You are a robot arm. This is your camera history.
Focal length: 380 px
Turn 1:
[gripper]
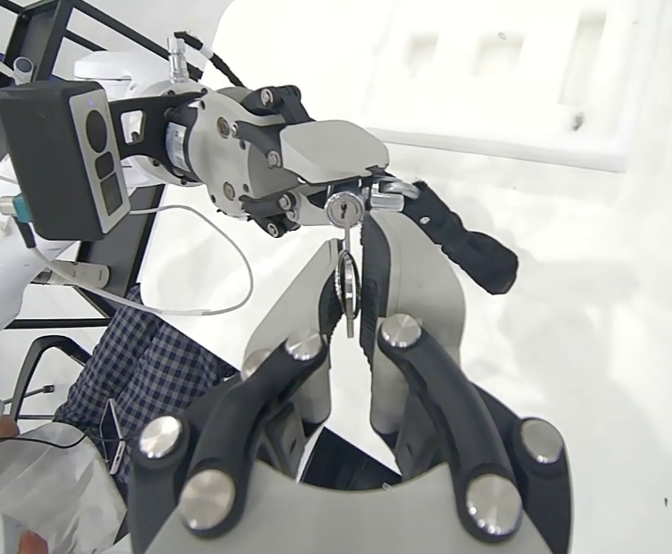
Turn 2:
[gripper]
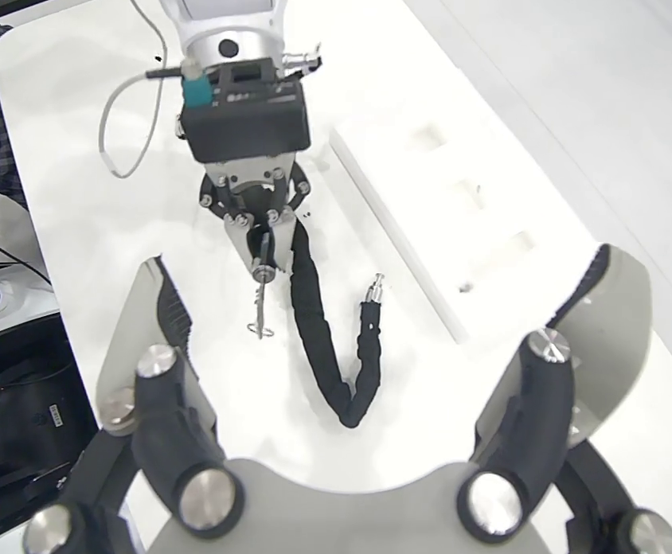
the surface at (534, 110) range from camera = 48.4 inches
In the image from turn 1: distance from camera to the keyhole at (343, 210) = 7.1 inches
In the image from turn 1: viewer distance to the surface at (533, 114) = 13.7 inches
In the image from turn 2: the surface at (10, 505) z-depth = 25.2 inches
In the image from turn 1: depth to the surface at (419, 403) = 3.1 inches
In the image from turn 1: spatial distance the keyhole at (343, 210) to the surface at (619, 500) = 14.4 inches
